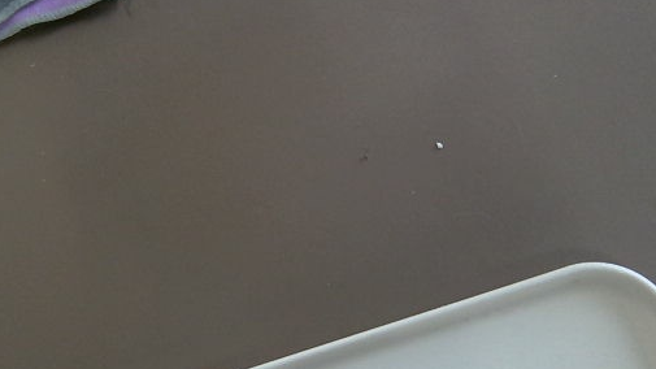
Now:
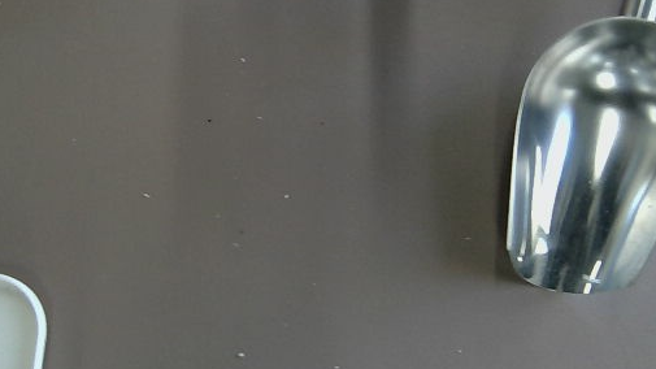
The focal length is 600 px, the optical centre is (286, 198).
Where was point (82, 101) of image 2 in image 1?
[540, 29]
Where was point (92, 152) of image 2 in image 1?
[588, 80]
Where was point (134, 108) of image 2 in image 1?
[612, 7]
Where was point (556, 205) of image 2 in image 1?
out of view
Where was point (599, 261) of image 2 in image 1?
out of view
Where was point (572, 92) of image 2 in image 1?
out of view
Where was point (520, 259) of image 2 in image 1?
out of view
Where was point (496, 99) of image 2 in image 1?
out of view
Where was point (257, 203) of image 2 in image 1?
out of view
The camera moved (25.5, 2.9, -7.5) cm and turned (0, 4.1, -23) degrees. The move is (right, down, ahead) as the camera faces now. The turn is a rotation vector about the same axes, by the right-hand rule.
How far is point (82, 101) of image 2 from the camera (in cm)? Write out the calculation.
In image 1: (540, 29)
Lens distortion: small
With the camera's turn undone = (540, 29) rotated by (0, -4.1, 23) degrees = (536, 135)
Shift in x = 536 - 82 = 454 px
Pixels from centre = 536 - 286 = 250 px
Depth = (focal length * move right - pixels from centre * move ahead) / shift = (600 * 25.5 - 250 * (-7.5)) / 454 = (15300 - (-1875)) / 454 = 17175 / 454 = 37.8 cm
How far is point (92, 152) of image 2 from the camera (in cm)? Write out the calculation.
In image 1: (588, 80)
Lens distortion: small
With the camera's turn undone = (588, 80) rotated by (0, -4.1, 23) degrees = (558, 199)
Shift in x = 558 - 92 = 466 px
Pixels from centre = 558 - 286 = 272 px
Depth = (focal length * move right - pixels from centre * move ahead) / shift = (600 * 25.5 - 272 * (-7.5)) / 466 = (15300 - (-2040)) / 466 = 17340 / 466 = 37.2 cm
